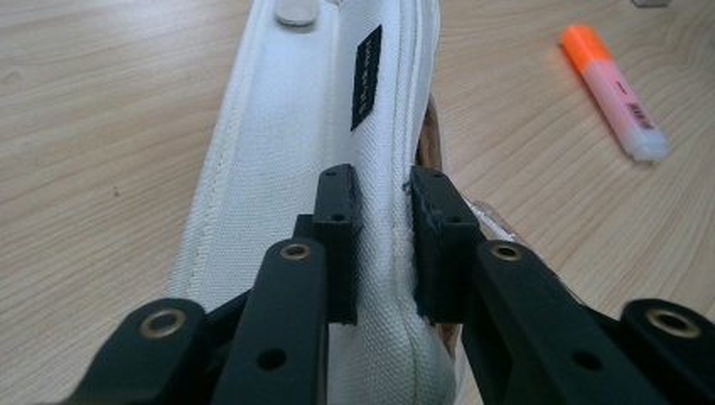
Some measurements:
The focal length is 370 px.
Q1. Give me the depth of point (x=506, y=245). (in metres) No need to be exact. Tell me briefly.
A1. It's about 0.08 m away.

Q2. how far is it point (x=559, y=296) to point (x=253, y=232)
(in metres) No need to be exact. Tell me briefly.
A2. Roughly 0.13 m.

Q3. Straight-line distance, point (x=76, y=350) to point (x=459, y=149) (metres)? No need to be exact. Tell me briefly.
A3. approx 0.20 m

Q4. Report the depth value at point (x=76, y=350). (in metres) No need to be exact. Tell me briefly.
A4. Roughly 0.13 m from the viewpoint.

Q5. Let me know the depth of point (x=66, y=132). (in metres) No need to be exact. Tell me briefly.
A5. 0.18 m or so.

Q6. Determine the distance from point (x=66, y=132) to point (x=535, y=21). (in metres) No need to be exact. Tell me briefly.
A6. It's about 0.34 m.

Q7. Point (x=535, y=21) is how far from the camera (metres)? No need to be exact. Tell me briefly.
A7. That's 0.31 m.

